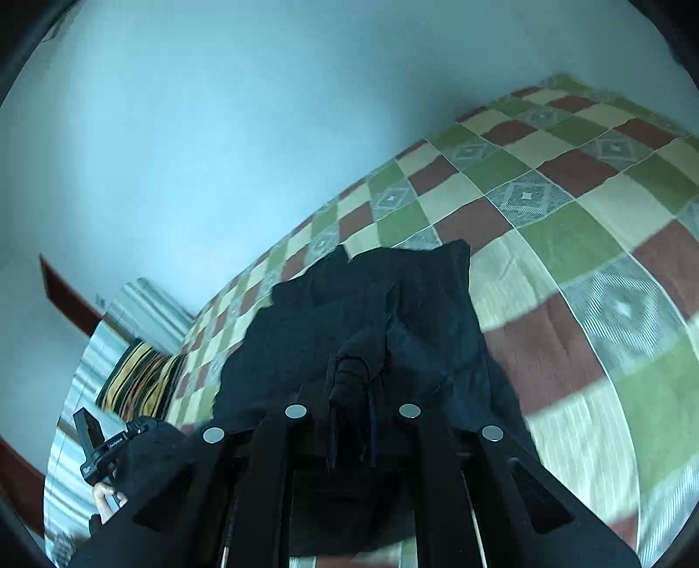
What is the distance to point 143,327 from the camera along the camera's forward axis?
102.4 centimetres

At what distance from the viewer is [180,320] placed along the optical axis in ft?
4.021

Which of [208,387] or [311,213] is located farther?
[311,213]

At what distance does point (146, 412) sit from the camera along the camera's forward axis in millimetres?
718

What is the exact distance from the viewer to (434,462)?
0.057 meters

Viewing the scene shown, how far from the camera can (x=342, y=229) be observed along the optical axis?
0.607 m

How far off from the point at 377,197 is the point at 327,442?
581mm

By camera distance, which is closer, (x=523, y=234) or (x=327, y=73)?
(x=523, y=234)

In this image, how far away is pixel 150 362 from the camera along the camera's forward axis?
35.69 inches

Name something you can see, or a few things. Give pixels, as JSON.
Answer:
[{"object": "jacket", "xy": [376, 315]}]

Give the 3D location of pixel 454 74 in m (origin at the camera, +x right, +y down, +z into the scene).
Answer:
(0.272, -0.587, 0.504)

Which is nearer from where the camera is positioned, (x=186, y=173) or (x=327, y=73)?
(x=327, y=73)

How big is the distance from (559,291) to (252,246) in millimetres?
972

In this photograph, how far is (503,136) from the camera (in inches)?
15.90

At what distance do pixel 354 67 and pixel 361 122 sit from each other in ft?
0.554

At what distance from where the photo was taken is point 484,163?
39.9cm

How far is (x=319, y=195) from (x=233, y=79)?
0.477 meters

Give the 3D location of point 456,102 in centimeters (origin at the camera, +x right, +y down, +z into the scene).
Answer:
(28.2, -52.3, 56.0)
